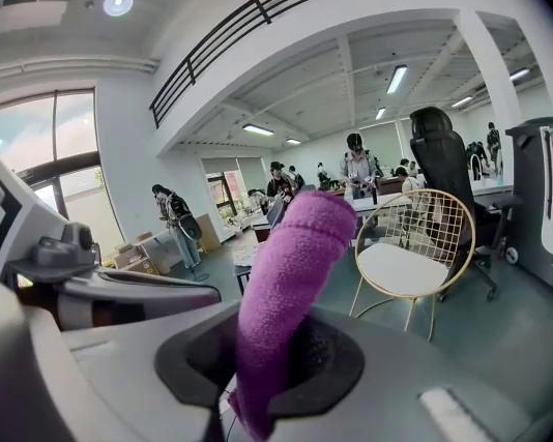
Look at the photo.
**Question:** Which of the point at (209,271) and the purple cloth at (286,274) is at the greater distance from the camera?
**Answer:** the point at (209,271)

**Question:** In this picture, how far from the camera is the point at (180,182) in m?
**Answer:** 3.23 m

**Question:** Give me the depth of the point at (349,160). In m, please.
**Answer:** 1.71 m

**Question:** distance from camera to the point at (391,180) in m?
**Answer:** 2.61 m

